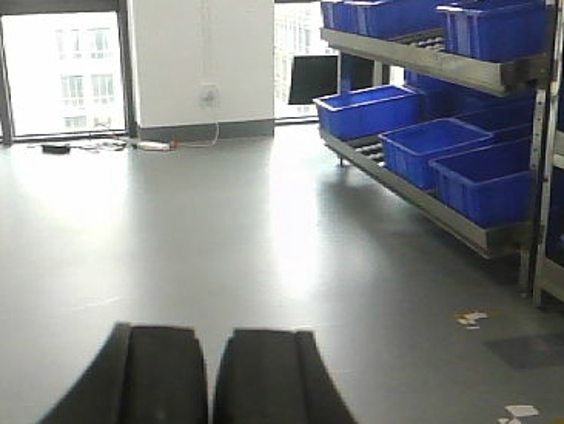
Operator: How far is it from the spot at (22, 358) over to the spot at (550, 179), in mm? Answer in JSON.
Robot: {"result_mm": 1565}
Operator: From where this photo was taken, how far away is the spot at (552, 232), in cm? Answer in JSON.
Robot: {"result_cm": 247.4}
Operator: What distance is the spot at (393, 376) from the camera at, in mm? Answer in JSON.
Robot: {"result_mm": 2019}
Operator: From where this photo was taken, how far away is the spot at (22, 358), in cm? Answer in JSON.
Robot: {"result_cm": 202.1}
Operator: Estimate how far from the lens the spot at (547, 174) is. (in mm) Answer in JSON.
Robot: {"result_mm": 2285}
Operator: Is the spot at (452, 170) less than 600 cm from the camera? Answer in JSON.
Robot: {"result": true}
